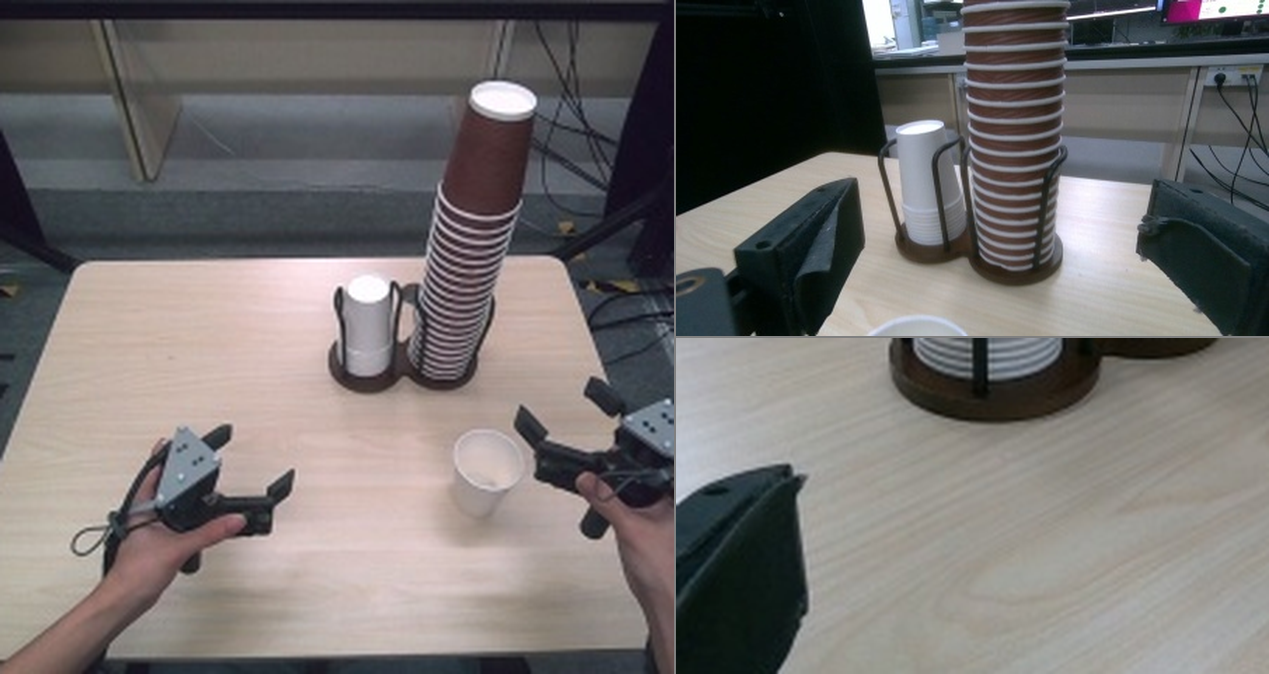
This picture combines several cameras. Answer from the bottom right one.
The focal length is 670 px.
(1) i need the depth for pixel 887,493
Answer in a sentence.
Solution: Seen from the camera, pixel 887,493 lies at a depth of 0.269 meters.
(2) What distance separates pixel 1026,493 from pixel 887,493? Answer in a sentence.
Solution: The actual distance between pixel 1026,493 and pixel 887,493 is close to 0.054 meters.
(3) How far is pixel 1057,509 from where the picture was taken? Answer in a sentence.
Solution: Pixel 1057,509 appears at a camera distance of 0.259 meters.
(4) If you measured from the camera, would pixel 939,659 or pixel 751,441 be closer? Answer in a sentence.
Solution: Of pixel 939,659 and pixel 751,441, the shallower in depth is pixel 939,659.
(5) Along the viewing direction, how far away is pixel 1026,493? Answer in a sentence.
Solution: From where the picture was taken, pixel 1026,493 is about 0.267 meters away.
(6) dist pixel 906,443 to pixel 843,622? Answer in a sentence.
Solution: The real-world distance between pixel 906,443 and pixel 843,622 is approximately 0.096 meters.
